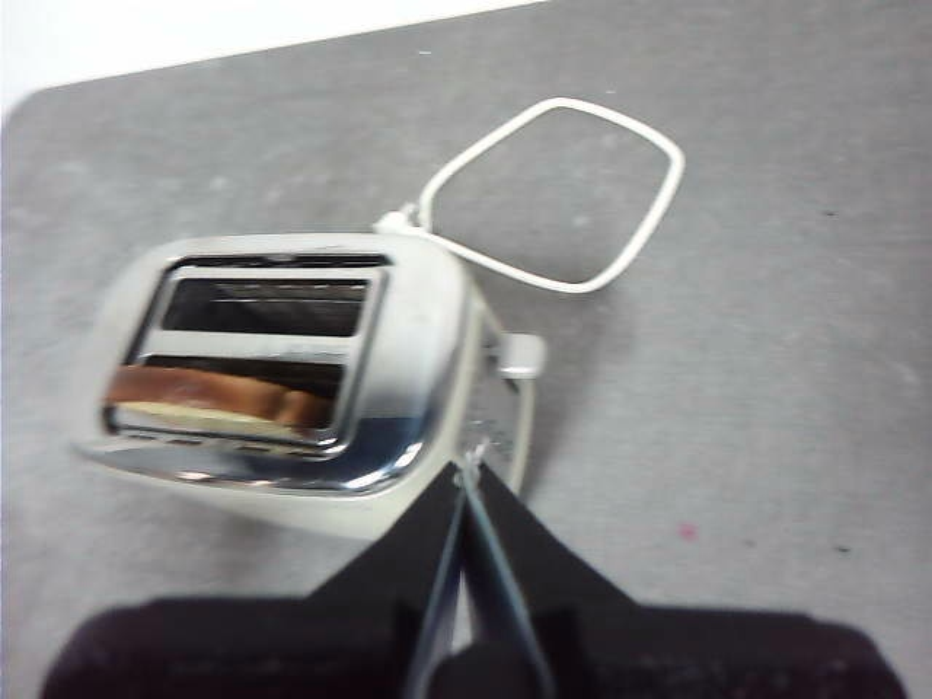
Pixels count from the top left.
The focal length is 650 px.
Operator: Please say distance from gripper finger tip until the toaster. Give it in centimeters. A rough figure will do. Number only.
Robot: 25
